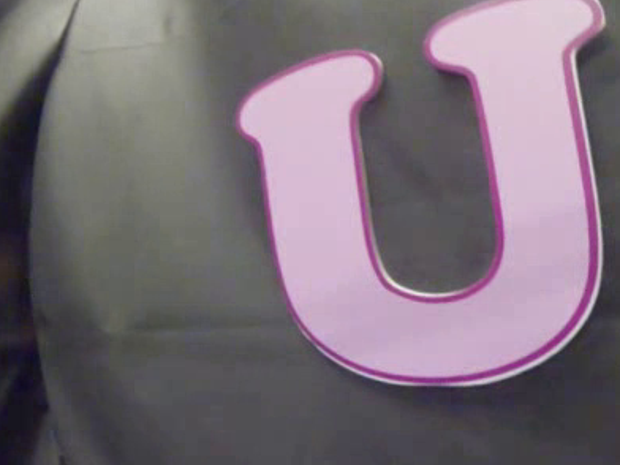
[request] Need to know how much deeper the spot at (152, 76) is than the spot at (326, 124). In centimeters, please. Reply in plain English.
[reply] 13.5 cm farther.
[request] Does the spot at (369, 272) or the spot at (530, 56) sit farther from the camera? Reply in plain English.
[reply] The spot at (369, 272) is the farther one.
[request] How far does the camera sit from the spot at (598, 10)? In centimeters, please. Reply in plain English.
[reply] Estimated at 26.4 cm.
[request] What's the 3D distance the spot at (369, 272) to the spot at (152, 76)? In centimeters, please. Reply in plain English.
[reply] 37.4 cm or so.
[request] Any idea how far the spot at (128, 464) is from the spot at (326, 124)? In centimeters, please. Reply in plain English.
[reply] approx 40.4 cm
[request] distance camera the spot at (313, 279)
In centimeters, please. Reply in plain English.
[reply] Somewhere near 39.5 cm.
[request] From the spot at (313, 279), how far is the spot at (530, 56)? In centimeters, please. Reply in plain English.
[reply] They're about 24.2 cm apart.
